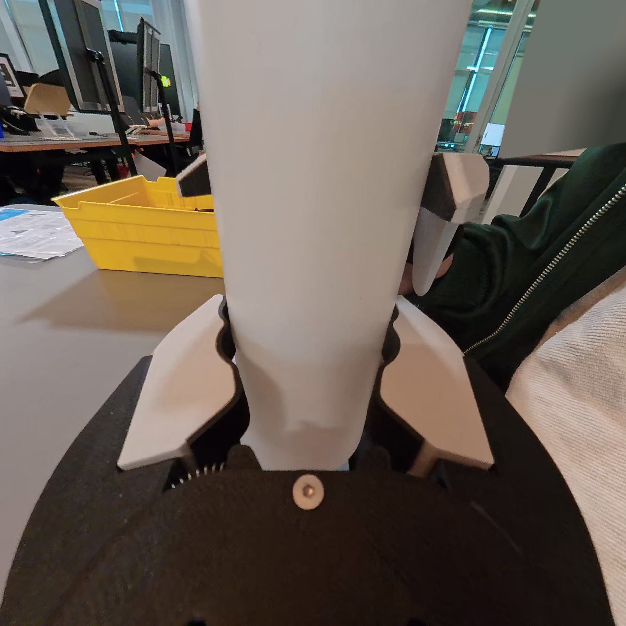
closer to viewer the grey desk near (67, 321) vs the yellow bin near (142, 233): The grey desk
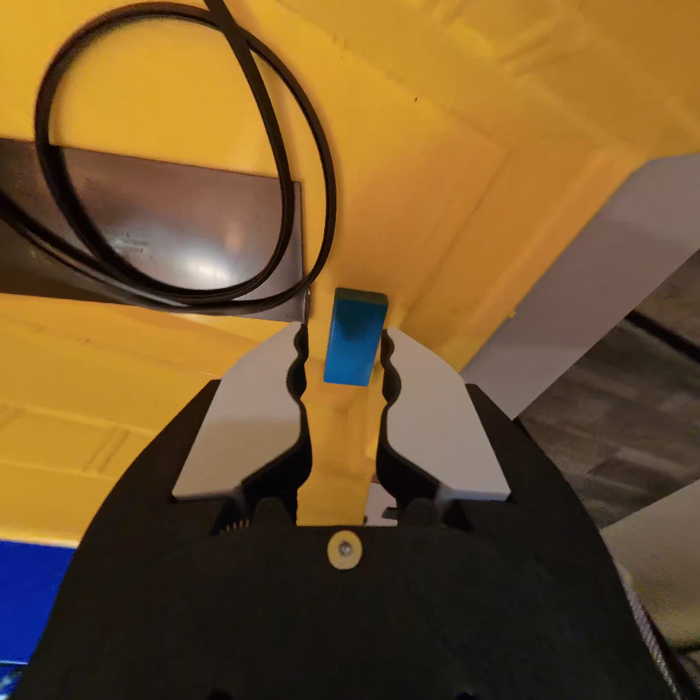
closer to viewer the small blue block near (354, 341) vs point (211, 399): Point (211, 399)
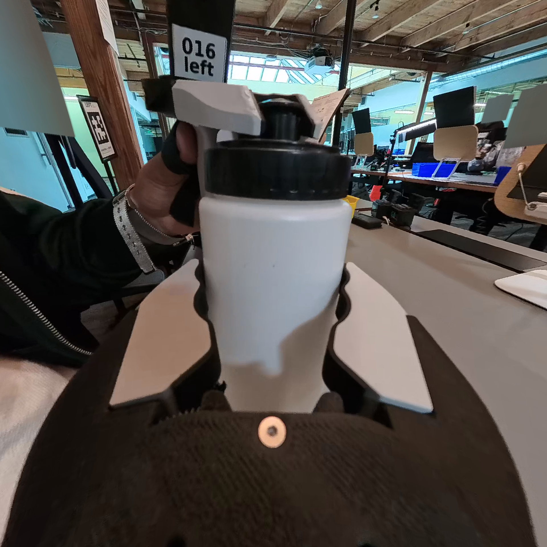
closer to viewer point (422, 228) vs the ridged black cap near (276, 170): The ridged black cap near (276, 170)
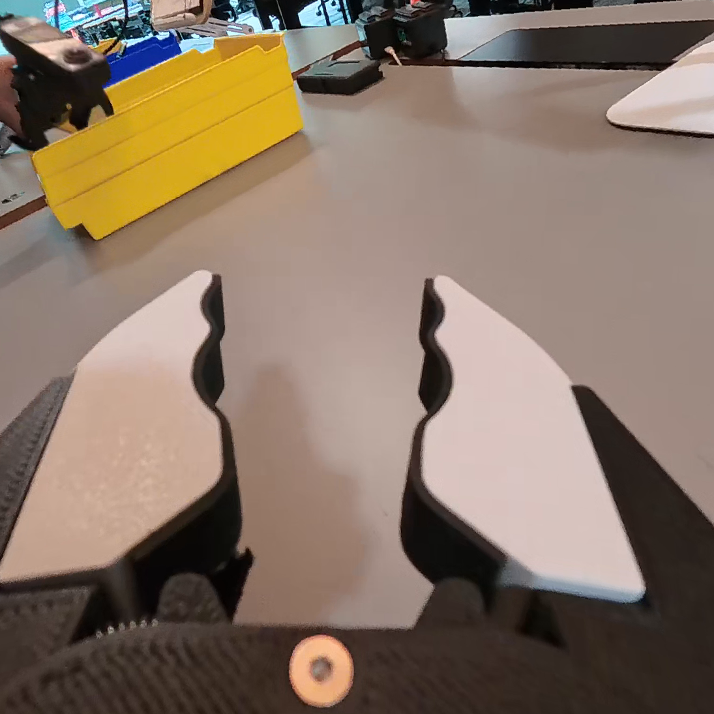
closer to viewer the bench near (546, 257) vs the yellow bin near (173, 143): The bench
